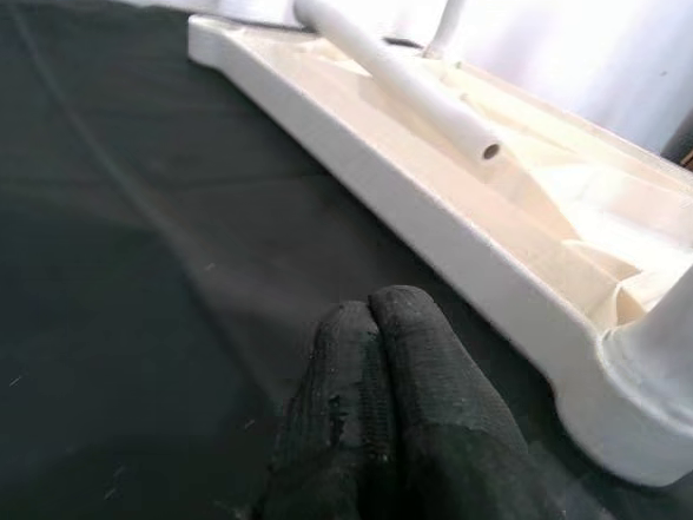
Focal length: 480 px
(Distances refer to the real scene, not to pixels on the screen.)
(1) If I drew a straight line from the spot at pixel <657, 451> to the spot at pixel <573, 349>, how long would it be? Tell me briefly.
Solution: Best guess: 1.5 inches.
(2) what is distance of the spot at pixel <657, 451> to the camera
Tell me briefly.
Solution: 5.9 inches.
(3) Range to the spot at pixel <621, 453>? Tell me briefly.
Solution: 6.2 inches, roughly.
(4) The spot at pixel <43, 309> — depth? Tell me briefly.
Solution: 6.4 inches, roughly.
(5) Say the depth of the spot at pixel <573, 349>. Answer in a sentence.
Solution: It's roughly 6.8 inches from the lens.
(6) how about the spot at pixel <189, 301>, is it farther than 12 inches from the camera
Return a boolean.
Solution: false
